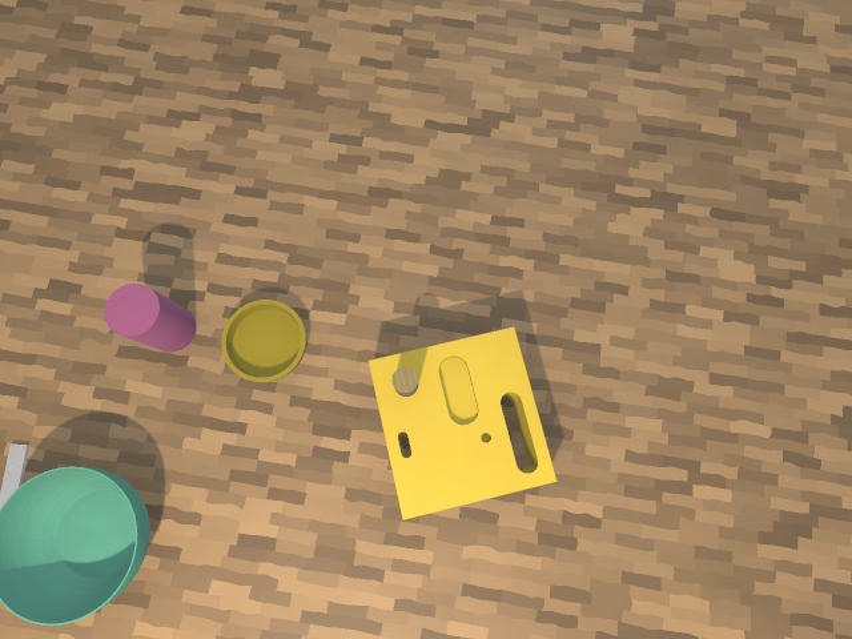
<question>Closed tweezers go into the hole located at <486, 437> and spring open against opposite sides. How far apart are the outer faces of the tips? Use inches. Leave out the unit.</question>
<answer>0.3</answer>
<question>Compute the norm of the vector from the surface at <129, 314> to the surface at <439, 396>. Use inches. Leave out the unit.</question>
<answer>8.4</answer>
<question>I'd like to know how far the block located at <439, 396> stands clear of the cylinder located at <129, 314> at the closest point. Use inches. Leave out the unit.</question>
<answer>5.5</answer>
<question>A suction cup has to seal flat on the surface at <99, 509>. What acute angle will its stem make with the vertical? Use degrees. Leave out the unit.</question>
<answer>0</answer>
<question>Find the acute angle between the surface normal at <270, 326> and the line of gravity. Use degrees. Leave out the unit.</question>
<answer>0</answer>
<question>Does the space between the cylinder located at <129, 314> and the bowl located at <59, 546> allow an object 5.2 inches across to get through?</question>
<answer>no</answer>
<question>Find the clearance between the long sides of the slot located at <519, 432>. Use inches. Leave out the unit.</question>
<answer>0.6</answer>
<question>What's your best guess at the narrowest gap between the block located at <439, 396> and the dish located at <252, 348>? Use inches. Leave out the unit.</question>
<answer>2.0</answer>
